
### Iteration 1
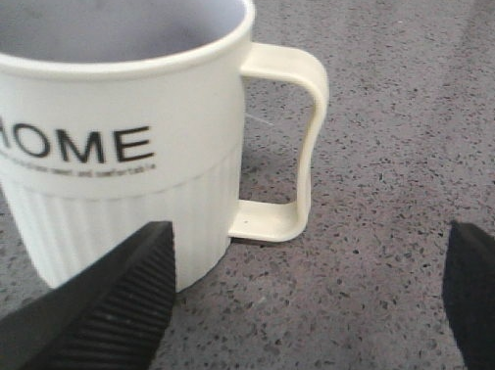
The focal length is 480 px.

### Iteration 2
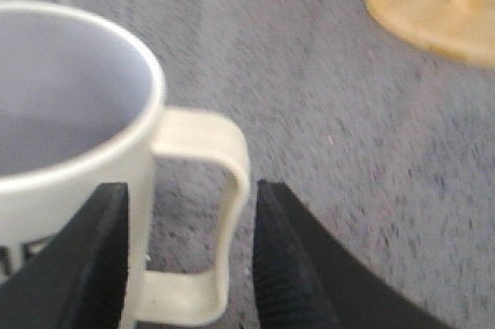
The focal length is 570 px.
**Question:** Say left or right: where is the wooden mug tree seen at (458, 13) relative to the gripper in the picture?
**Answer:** Right

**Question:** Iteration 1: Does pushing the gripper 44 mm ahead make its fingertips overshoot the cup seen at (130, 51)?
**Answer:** No

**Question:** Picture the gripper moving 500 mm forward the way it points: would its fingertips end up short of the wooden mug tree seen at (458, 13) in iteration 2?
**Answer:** No

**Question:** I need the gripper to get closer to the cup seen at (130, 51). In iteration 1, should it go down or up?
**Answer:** Up

